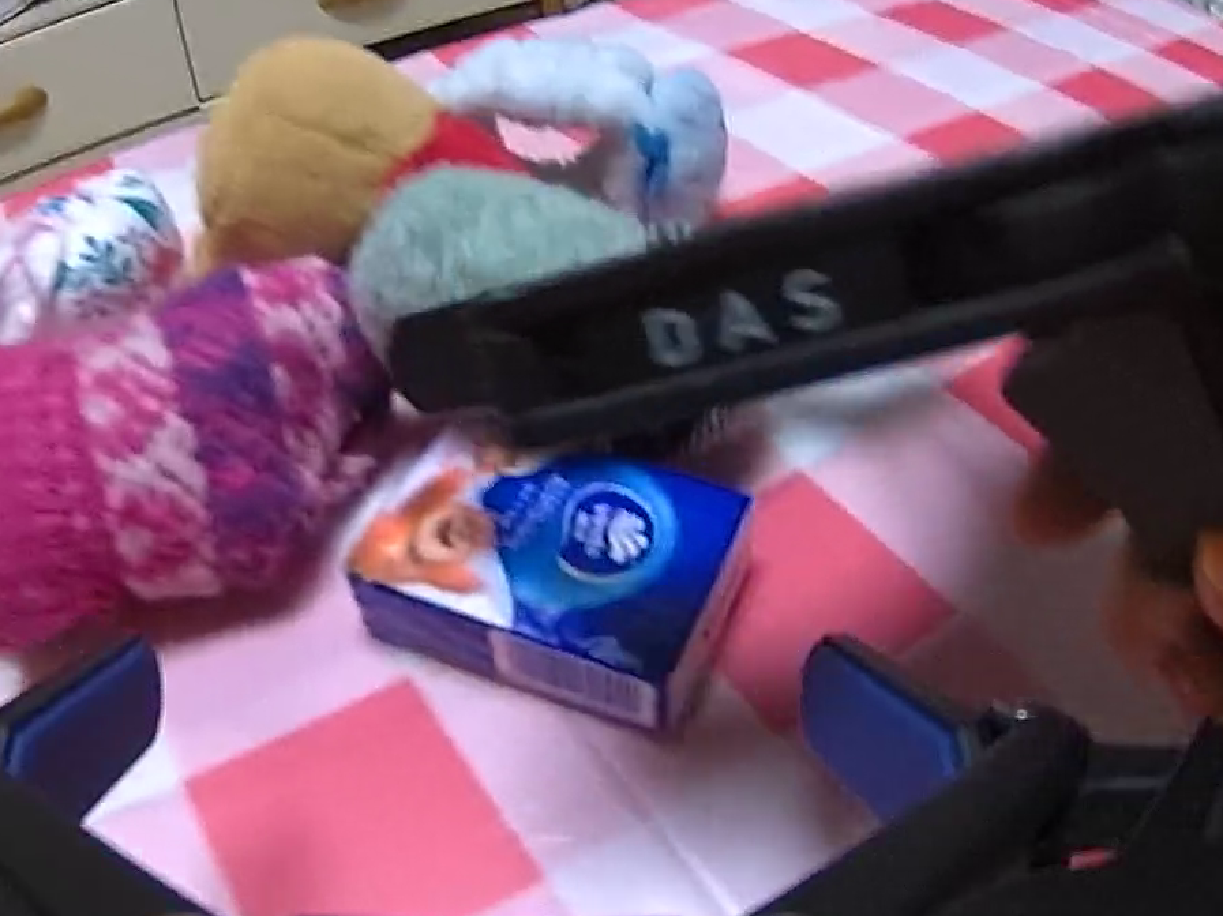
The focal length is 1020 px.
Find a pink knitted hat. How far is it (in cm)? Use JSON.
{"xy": [164, 450], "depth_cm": 19.5}
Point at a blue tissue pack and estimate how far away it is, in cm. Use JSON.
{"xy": [580, 579], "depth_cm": 18.7}
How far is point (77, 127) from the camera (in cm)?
116.9
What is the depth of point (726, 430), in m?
0.249
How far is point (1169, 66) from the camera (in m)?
0.415
